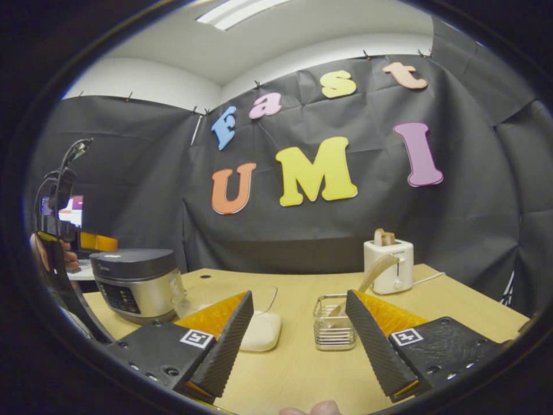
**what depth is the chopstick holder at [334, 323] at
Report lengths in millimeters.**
239mm

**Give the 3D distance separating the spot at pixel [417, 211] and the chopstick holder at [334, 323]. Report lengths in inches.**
23.1in

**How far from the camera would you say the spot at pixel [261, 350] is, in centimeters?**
24.3cm

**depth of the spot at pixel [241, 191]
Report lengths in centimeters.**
103.2cm

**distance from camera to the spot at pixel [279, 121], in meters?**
0.984m

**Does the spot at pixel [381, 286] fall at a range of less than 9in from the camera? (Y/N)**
N

